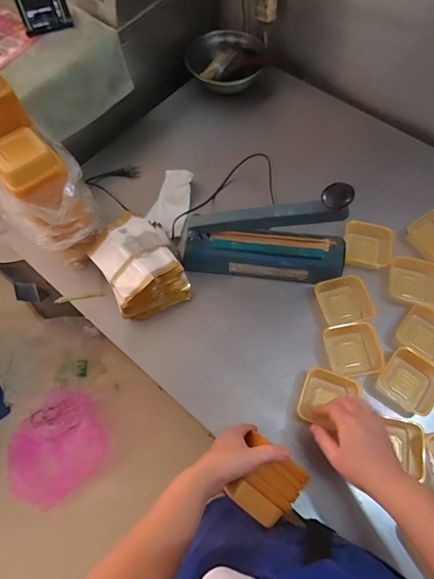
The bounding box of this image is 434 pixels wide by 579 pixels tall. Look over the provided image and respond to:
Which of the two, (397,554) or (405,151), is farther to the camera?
(405,151)

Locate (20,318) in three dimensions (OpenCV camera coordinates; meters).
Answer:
(-0.835, 0.122, 1.603)

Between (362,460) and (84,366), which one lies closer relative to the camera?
(362,460)

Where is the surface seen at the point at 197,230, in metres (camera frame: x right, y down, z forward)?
(-0.034, -0.103, 0.665)

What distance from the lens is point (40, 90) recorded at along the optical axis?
0.730 metres

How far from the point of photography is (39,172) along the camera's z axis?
1.863 ft

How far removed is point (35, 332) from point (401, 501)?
1.348 m

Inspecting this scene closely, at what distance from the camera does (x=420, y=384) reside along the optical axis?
0.630m

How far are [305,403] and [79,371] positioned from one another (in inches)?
42.11

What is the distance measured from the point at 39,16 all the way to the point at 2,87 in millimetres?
379

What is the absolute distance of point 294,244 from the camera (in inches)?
26.11

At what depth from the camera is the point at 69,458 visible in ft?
4.212

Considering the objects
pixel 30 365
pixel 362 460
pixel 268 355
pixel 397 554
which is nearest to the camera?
pixel 362 460

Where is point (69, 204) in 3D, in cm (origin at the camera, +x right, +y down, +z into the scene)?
(-23.3, -13.4, 59.4)

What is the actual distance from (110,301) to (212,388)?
25.2 cm

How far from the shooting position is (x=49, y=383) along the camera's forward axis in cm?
139.8

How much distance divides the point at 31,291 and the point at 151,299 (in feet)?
2.559

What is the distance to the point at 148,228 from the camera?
0.716m

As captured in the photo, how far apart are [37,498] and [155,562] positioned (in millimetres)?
1073

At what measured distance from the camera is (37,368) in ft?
4.599

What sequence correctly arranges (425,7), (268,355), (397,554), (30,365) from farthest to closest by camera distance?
(30,365), (425,7), (268,355), (397,554)

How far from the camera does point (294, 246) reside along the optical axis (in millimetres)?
663

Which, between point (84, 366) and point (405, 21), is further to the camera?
point (84, 366)
